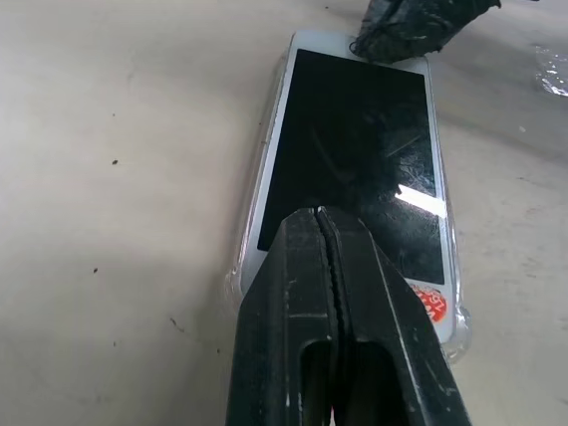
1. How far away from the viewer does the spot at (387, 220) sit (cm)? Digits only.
11.3
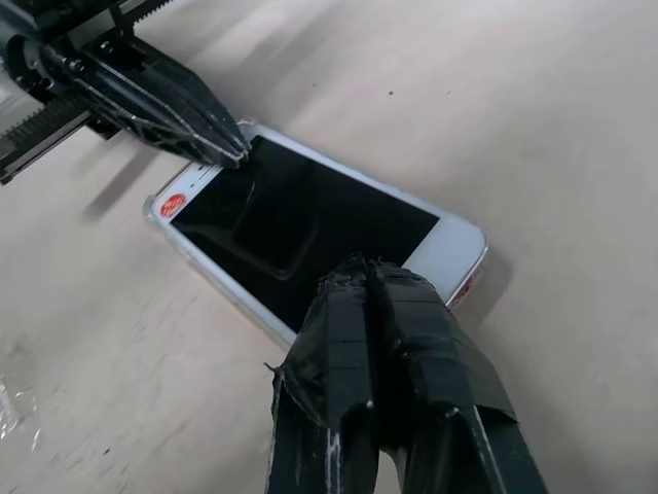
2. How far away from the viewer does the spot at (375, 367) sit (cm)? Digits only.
6.4
